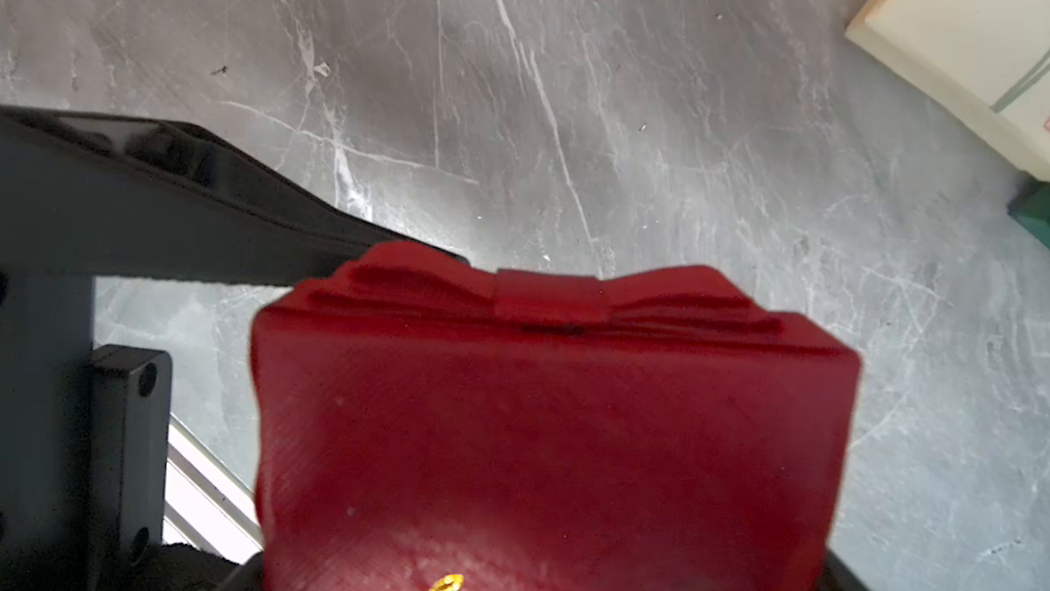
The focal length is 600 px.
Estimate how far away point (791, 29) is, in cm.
24.7
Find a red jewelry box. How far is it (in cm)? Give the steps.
Position in the image: (553, 455)
Opposite edges: (260, 515), (832, 515)
Apparent size = 832 - 260 = 572 px
True size ≈ 8.0 cm
Distance from the camera = focal length * true size / apparent size = 600 * 8.0 / 572 = 8.4 cm
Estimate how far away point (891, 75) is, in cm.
24.3
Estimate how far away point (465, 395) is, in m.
0.081
